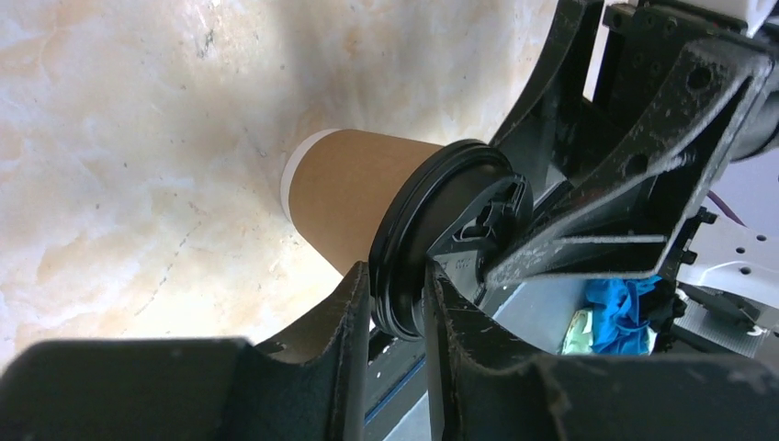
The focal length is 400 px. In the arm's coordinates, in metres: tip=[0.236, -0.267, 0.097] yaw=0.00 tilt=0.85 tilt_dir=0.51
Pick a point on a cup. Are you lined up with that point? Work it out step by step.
Cup: pixel (354, 197)
Spot straight below the gripper: (331, 233)
Offset right in the image: about 0.004 m
Offset up in the image: about 0.020 m
Image right, in the arm's axes = (cos(yaw), sin(yaw)) = (cos(0.00), sin(0.00)) = (1.000, 0.000)
Image up, in the arm's axes = (-sin(yaw), cos(yaw)) = (0.000, 1.000)
Move = offset right * image right + offset up * image up = 0.004 * (1.000, 0.000) + 0.020 * (0.000, 1.000) = (0.004, 0.020) m
Goal = tip + move = (0.236, -0.267) + (0.004, 0.020) = (0.240, -0.247) m
Distance to move = sqrt(0.004^2 + 0.020^2) = 0.02040 m
Lined up (within 0.02 m)? 0.02040 >= 0.02, so no
